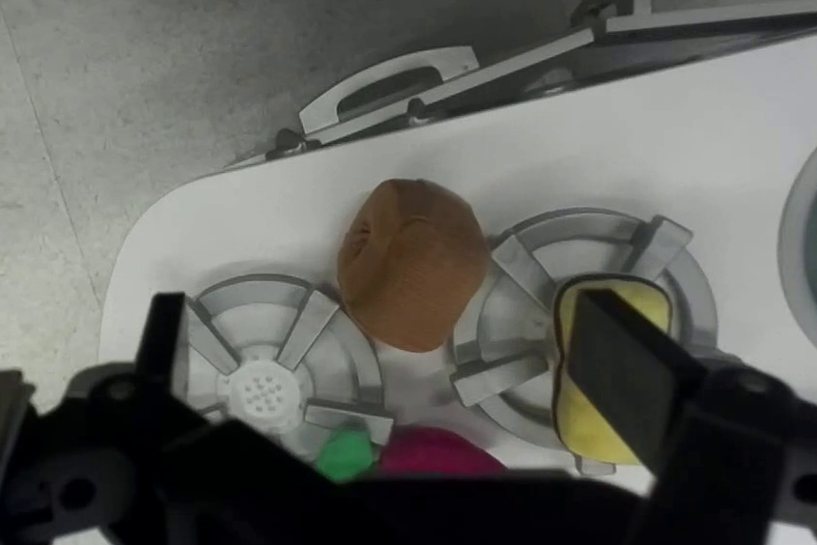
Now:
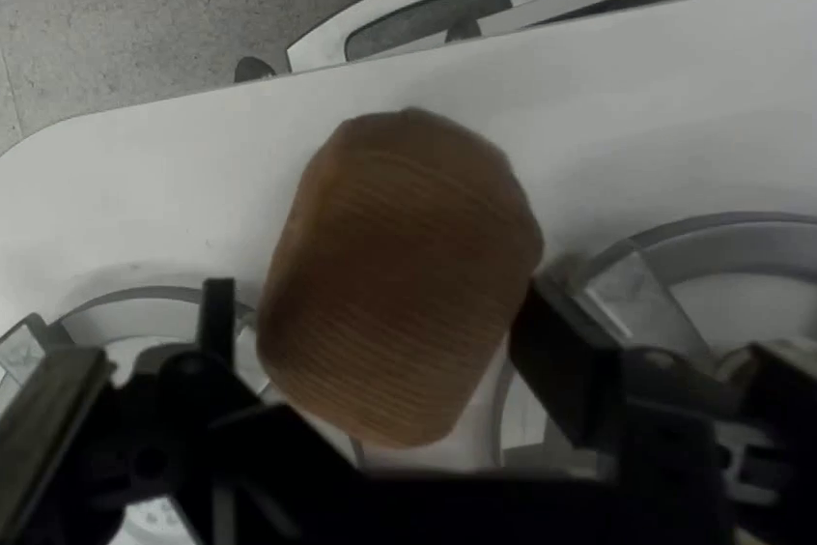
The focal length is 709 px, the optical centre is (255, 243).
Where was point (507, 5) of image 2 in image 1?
[439, 80]
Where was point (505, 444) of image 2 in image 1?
[457, 341]
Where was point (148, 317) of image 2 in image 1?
[252, 292]
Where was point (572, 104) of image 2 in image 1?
[478, 158]
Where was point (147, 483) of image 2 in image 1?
on the gripper
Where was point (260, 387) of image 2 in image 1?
[323, 324]
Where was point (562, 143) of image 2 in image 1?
[474, 179]
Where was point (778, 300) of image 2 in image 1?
[586, 253]
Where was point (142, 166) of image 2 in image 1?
[241, 205]
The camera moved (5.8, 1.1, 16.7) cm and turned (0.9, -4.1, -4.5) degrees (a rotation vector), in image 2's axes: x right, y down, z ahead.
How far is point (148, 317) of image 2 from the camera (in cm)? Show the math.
Same point in image 1: (252, 292)
Lens distortion: small
With the camera's turn undone = (252, 292) rotated by (-0.9, 4.1, 4.5) degrees = (298, 305)
Parallax in x = 298 − 148 = 150 px
Pixels from centre = 298 − 255 = 43 px
Depth = (focal length × move right − pixels from centre × move ahead) / parallax = (709 × 5.8 − 43 × 16.7) / 150 = (4112.2 − 718.1) / 150 = 3394.1 / 150 = 22.6 cm
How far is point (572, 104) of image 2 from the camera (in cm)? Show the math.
Same point in image 1: (478, 158)
Lens distortion: small
With the camera's turn undone = (478, 158) rotated by (-0.9, 4.1, 4.5) degrees = (540, 187)
Parallax in y = 187 − 104 = 83 px
Pixels from centre = 187 − 243 = -56 px
Depth = (focal length × move down − pixels from centre × move ahead) / parallax = (709 × 1.1 − (-56) × 16.7) / 83 = (779.9 − (-935.2)) / 83 = 1715.1 / 83 = 20.7 cm
